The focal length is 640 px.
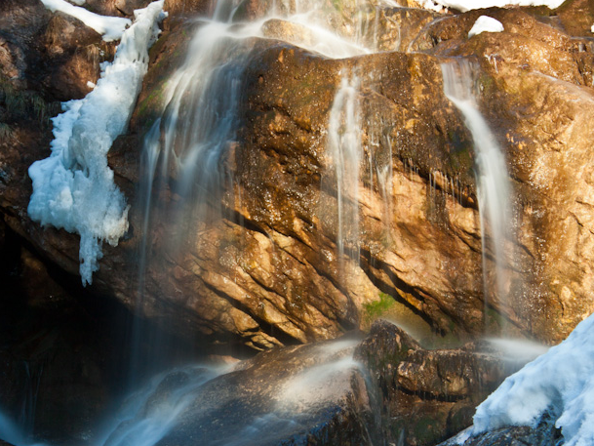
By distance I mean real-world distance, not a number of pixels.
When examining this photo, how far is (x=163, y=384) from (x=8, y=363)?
274 cm

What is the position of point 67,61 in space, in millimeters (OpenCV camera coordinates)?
(-3576, -2510, 9857)

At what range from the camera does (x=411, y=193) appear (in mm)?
6955

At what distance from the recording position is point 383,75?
23.6 ft

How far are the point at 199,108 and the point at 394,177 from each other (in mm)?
2688

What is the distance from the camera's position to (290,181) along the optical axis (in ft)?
23.7

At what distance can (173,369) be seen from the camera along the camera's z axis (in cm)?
863

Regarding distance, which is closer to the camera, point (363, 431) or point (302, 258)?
point (363, 431)

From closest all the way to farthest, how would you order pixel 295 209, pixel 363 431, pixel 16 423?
pixel 363 431, pixel 295 209, pixel 16 423

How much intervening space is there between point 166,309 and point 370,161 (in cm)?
336

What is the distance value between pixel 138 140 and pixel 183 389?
324cm

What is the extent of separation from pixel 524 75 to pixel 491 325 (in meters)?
2.87

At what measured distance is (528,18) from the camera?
8.66 m

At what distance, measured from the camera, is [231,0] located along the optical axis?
33.3 feet

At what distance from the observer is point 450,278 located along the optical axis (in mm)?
7009

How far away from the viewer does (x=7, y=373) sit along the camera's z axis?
8.86 m

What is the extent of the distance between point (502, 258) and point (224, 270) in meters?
3.23

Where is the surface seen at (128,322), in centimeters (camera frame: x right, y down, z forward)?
(-232, 136, 871)

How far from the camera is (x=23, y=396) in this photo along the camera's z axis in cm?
875

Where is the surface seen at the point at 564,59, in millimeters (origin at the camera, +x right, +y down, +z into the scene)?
(3406, -2091, 8137)

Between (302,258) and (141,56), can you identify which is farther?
(141,56)

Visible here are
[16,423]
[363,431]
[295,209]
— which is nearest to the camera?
[363,431]
